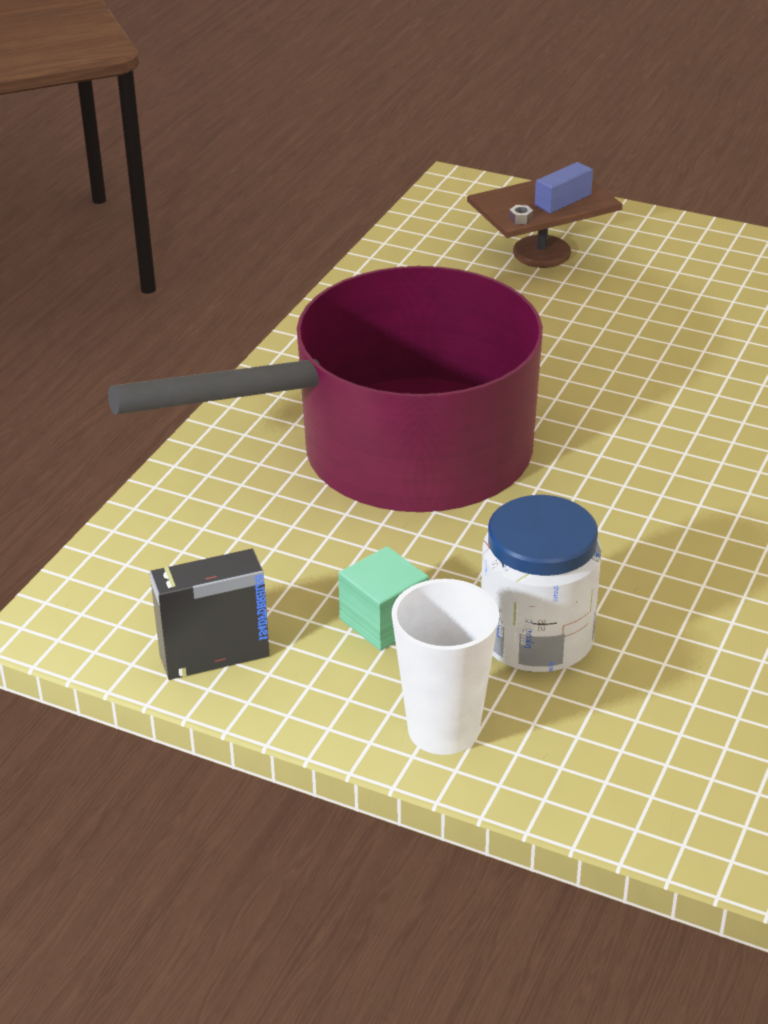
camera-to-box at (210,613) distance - 123 centimetres
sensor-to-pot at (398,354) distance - 154 centimetres
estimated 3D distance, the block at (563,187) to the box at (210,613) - 65 centimetres
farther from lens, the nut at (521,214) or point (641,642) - The nut at (521,214)
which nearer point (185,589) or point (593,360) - Point (185,589)
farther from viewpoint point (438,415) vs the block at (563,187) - The block at (563,187)
